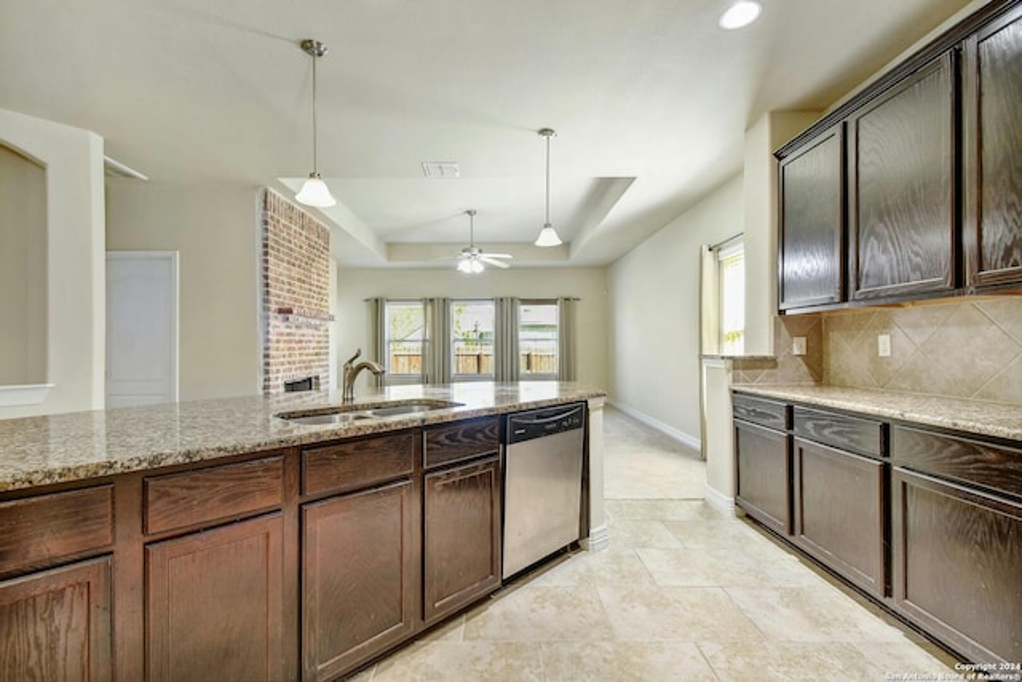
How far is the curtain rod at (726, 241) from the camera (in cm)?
425.0
